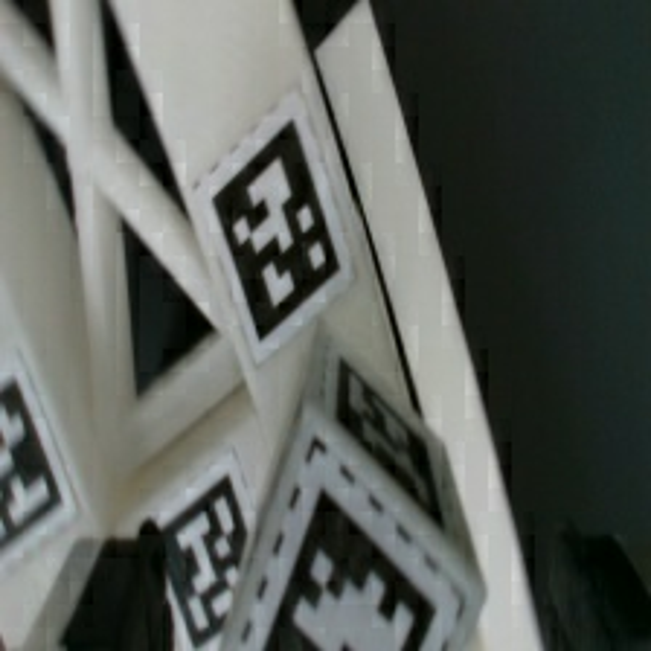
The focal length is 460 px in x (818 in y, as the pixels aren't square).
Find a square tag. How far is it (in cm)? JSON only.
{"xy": [280, 248], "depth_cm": 9.7}
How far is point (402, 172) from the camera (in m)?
0.172
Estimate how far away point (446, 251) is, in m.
0.197
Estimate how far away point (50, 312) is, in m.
0.107
